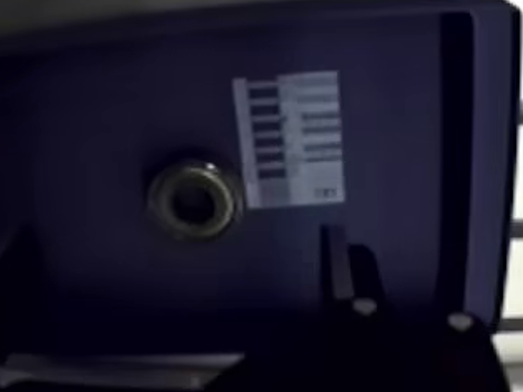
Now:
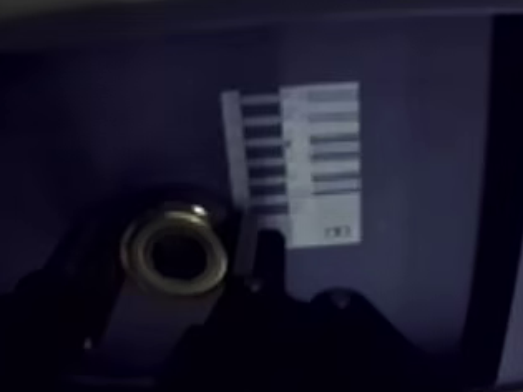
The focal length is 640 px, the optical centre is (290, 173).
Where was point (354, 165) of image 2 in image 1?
[336, 137]
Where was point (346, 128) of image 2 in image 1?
[329, 107]
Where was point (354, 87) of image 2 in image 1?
[334, 74]
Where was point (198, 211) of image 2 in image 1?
[211, 168]
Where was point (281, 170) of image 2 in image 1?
[280, 141]
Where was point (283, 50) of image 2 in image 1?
[278, 47]
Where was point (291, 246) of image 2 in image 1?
[289, 204]
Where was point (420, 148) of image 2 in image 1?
[389, 124]
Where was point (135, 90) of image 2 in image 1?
[167, 78]
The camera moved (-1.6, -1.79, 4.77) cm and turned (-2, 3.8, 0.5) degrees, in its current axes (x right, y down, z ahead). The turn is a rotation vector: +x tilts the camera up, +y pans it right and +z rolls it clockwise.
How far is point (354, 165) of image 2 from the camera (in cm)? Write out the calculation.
Same point in image 1: (336, 137)
Lens distortion: small
Corrected for the turn = (336, 137) rotated by (2, -3.8, -0.5) degrees = (293, 114)
Shift in x = 293 − 354 = -61 px
Pixels from centre = 293 − 290 = 3 px
Depth = (focal length × move right − pixels from centre × move ahead) ÷ shift = (640 × (-1.6) − 3 × 4.77) ÷ (-61) = (-1024 − 14.31) ÷ (-61) = -1038.31 ÷ (-61) = 17.0 cm
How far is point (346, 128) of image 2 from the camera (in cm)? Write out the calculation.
Same point in image 1: (329, 107)
Lens distortion: small
Corrected for the turn = (329, 107) rotated by (2, -3.8, -0.5) degrees = (286, 84)
Shift in x = 286 − 346 = -60 px
Pixels from centre = 286 − 290 = -4 px
Depth = (focal length × move right − pixels from centre × move ahead) ÷ shift = (640 × (-1.6) − (-4) × 4.77) ÷ (-60) = (-1024 − (-19.08)) ÷ (-60) = -1004.92 ÷ (-60) = 16.7 cm
